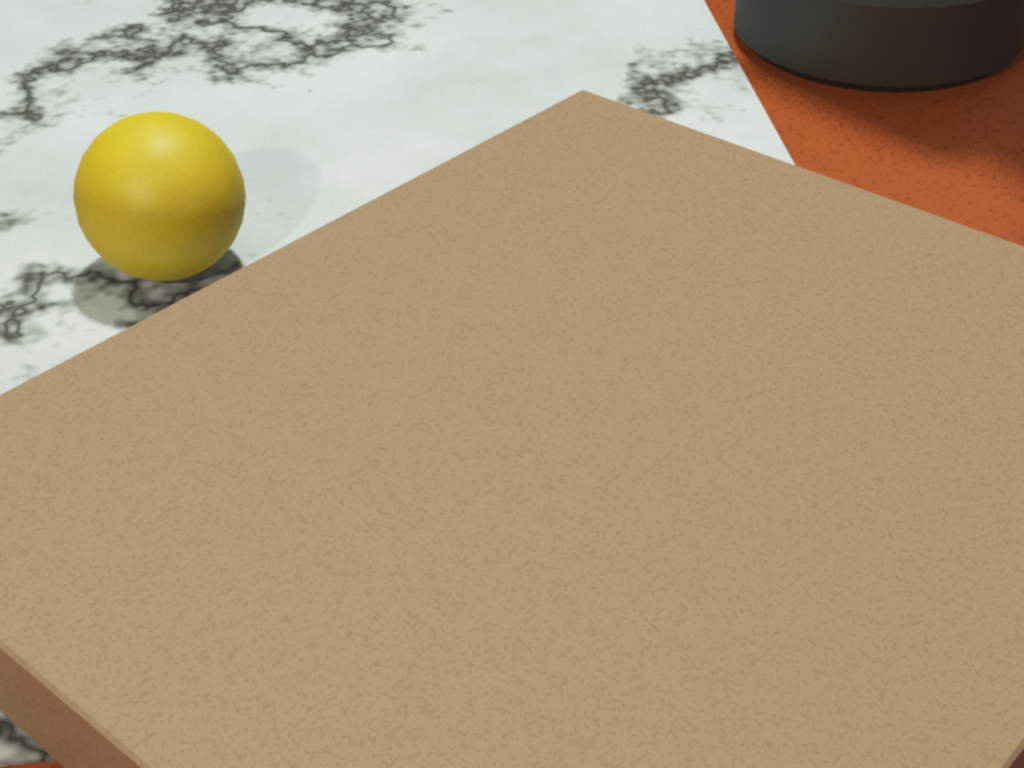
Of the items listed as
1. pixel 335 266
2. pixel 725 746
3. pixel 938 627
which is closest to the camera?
pixel 725 746

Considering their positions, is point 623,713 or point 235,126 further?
point 235,126

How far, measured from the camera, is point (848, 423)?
12.38 inches

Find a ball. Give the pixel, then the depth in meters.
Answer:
(159, 196), 0.381 meters

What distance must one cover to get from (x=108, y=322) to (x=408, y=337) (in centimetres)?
9.7

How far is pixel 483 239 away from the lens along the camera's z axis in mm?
377

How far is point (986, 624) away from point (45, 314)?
0.25m

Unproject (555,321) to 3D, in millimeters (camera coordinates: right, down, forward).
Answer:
(10, -14, 347)

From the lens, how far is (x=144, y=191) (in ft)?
1.25

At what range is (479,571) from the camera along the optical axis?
11.03 inches

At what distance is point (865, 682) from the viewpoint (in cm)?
25.6

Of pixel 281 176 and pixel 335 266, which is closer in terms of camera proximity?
pixel 335 266

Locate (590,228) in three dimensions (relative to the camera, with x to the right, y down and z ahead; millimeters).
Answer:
(20, -39, 381)

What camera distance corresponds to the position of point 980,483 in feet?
0.98

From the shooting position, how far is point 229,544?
0.29 metres

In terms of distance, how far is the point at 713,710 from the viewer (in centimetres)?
25.2

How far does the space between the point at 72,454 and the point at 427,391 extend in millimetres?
75

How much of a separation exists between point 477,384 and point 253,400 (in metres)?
0.05
